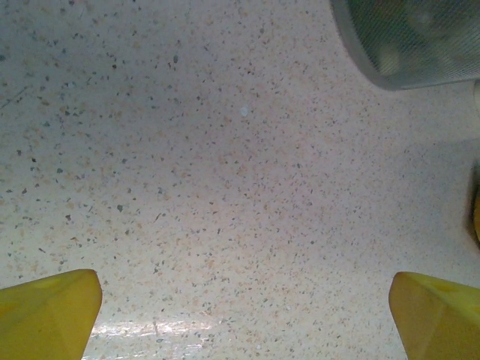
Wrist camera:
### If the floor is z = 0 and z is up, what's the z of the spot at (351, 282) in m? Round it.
About 0.00 m.

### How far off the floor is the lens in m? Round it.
About 0.19 m.

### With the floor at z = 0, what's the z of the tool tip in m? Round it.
About 0.11 m.

